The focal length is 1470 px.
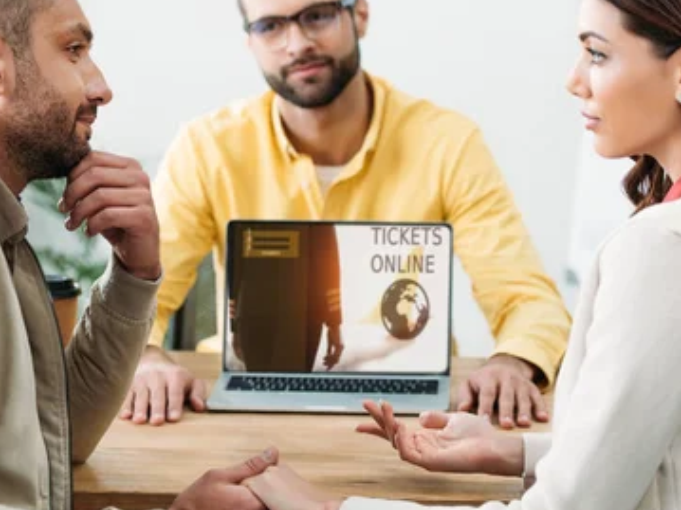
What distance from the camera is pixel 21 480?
148cm

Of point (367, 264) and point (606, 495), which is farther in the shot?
point (367, 264)

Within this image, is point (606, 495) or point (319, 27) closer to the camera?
point (606, 495)

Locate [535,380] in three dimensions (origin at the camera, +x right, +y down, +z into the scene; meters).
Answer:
(0.30, 0.19, 2.29)

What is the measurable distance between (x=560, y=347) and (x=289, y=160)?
30.7 inches

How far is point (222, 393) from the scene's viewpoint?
2168mm

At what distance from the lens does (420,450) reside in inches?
70.9

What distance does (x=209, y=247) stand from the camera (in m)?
2.87

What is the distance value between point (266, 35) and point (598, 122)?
1.39 metres

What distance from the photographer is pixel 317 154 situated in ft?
9.61

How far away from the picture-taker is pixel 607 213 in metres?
3.90

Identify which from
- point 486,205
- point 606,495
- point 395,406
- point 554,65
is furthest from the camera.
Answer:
point 554,65

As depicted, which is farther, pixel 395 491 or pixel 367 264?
pixel 367 264

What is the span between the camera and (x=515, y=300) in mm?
2601

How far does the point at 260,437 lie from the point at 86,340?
0.90 ft

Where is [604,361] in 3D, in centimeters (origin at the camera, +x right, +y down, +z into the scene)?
(25, 10, 138)

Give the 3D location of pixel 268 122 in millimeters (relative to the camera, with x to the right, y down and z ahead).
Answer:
(-144, -265, 2921)

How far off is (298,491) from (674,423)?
18.1 inches

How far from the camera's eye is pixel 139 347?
1898 millimetres

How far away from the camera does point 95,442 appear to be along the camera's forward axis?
1.86 metres

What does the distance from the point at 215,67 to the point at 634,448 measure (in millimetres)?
3043

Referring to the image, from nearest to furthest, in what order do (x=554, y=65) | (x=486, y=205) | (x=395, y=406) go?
1. (x=395, y=406)
2. (x=486, y=205)
3. (x=554, y=65)

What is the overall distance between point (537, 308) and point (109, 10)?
2.17 meters
